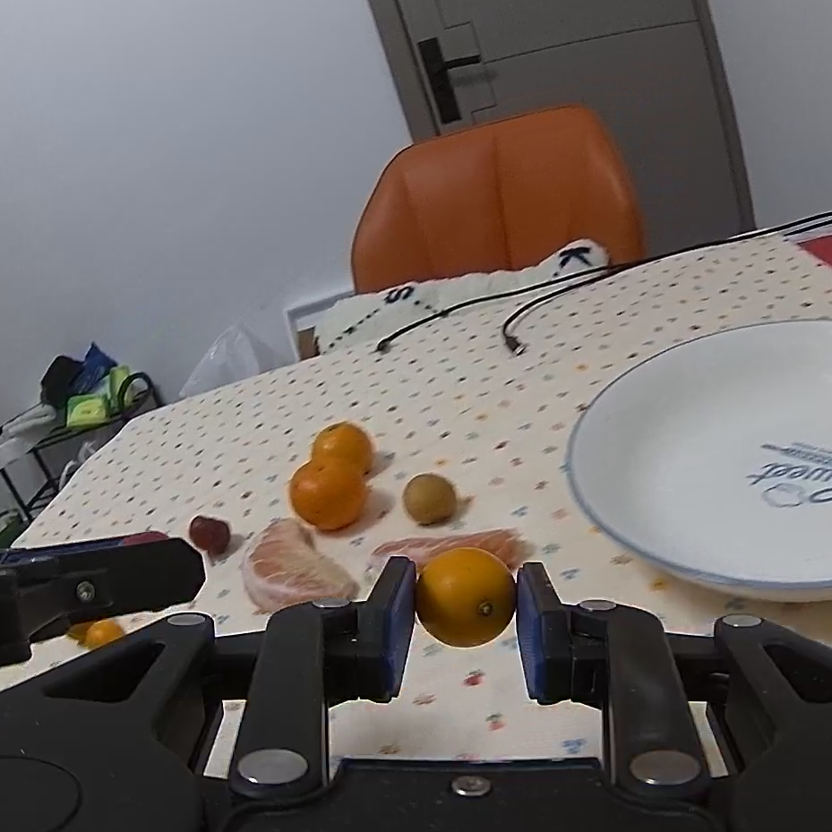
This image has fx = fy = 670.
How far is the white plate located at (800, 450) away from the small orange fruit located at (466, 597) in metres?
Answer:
About 0.237 m.
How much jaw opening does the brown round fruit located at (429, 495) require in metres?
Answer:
About 0.030 m.
